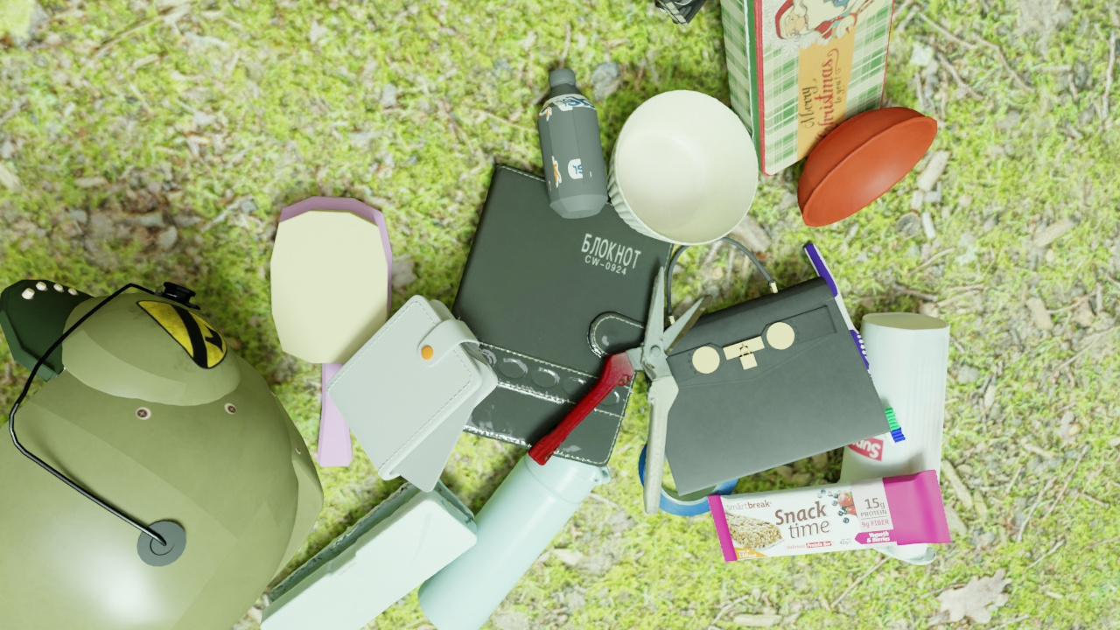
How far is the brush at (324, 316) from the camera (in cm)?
63.4
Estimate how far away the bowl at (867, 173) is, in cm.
64.3
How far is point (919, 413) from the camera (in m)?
0.69
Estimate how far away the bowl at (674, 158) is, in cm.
61.9
